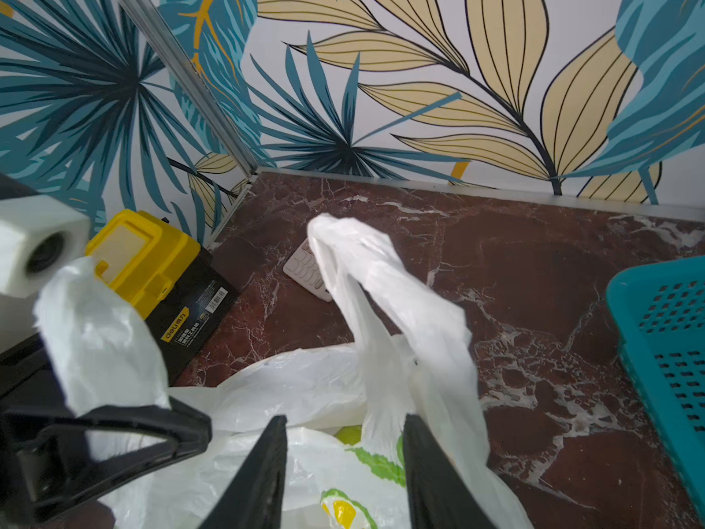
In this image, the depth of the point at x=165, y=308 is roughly 16 inches.
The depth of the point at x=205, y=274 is 18 inches.
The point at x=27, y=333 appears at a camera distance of 6 inches.
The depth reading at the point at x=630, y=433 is 12 inches.
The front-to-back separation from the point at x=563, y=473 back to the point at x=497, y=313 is 4 inches.
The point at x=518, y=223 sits 18 inches from the camera.
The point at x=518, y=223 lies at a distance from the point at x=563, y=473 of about 12 inches.
